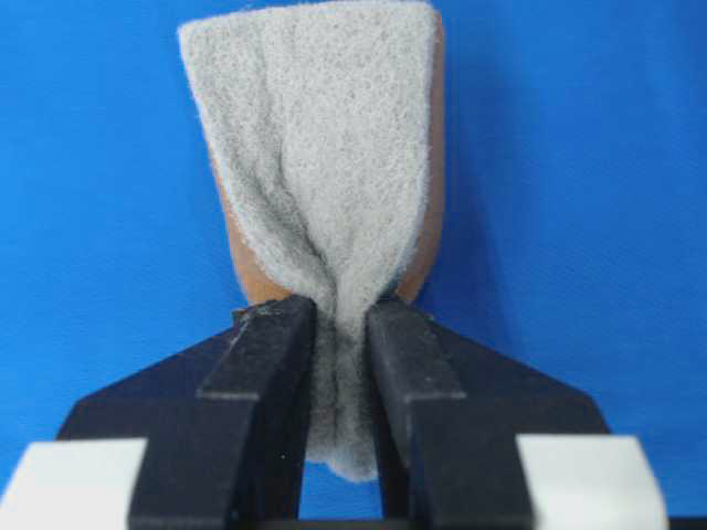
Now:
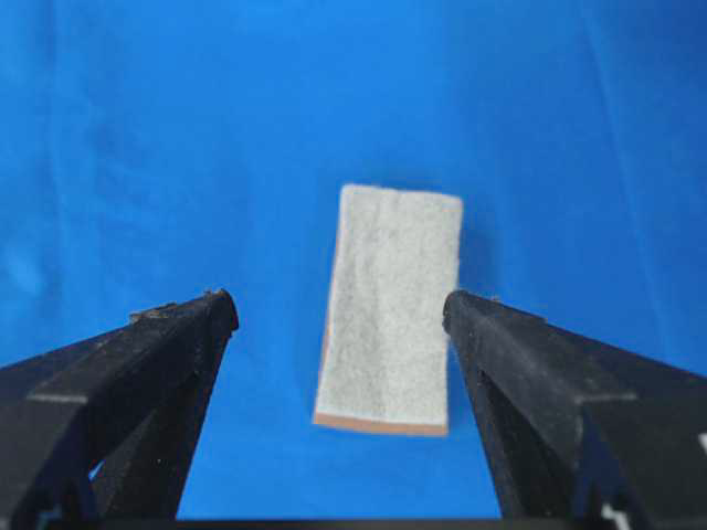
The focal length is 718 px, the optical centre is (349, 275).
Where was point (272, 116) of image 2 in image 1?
out of view
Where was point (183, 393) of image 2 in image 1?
on the gripper
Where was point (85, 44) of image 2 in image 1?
out of view
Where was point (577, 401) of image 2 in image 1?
on the gripper
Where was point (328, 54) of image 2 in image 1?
out of view
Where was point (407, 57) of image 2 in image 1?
out of view
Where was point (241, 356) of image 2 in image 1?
out of view
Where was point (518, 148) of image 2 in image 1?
out of view
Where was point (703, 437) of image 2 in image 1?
on the gripper
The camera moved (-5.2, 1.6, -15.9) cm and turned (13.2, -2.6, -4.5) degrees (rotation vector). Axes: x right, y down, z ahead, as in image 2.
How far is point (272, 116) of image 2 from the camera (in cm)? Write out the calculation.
In image 1: out of view, so can't triangulate
Depth by eye ≈ 37.2 cm
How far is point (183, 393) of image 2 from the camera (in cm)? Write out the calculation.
In image 1: it moves with the camera, so can't triangulate
Depth by eye ≈ 13.5 cm
